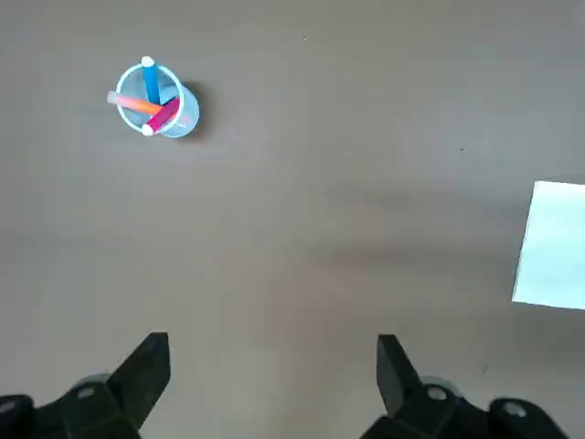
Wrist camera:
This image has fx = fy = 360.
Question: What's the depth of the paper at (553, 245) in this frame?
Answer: 59.6 centimetres

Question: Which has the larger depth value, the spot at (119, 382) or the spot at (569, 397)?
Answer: The spot at (569, 397)

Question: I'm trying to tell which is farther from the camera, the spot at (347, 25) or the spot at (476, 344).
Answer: The spot at (476, 344)

